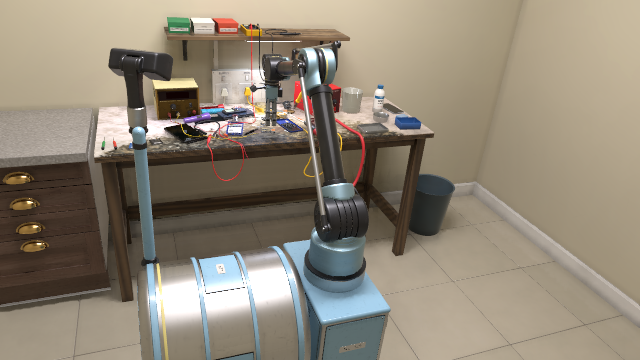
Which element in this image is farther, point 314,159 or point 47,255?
point 47,255

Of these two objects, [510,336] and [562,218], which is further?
[562,218]

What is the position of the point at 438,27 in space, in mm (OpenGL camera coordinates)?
(675, 869, -2705)

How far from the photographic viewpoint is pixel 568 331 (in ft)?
7.394

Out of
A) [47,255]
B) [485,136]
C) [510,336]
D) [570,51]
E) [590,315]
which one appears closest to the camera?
[47,255]

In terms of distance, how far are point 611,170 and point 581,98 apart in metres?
0.411

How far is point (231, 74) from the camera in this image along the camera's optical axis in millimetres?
2379

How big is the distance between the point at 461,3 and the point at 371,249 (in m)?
1.486

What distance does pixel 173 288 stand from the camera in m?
1.301

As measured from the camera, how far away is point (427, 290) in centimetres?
243.7

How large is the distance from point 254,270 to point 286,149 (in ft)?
2.783

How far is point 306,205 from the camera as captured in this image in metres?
2.946

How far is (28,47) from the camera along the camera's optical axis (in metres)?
2.059

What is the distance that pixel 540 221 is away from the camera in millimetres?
2854

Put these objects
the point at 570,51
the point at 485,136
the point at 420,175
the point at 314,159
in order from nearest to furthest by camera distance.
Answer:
the point at 314,159, the point at 570,51, the point at 420,175, the point at 485,136

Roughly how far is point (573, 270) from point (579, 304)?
26.3 centimetres

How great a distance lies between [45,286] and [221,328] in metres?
1.304

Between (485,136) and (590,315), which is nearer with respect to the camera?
(590,315)

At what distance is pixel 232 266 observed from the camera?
1.397 meters

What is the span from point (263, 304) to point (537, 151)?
84.52 inches

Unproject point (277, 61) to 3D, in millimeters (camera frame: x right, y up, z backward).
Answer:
(-170, 474, -1897)

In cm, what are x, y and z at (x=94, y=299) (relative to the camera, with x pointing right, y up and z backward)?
(-104.3, -55.3, -219.6)

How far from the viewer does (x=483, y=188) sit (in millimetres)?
3298
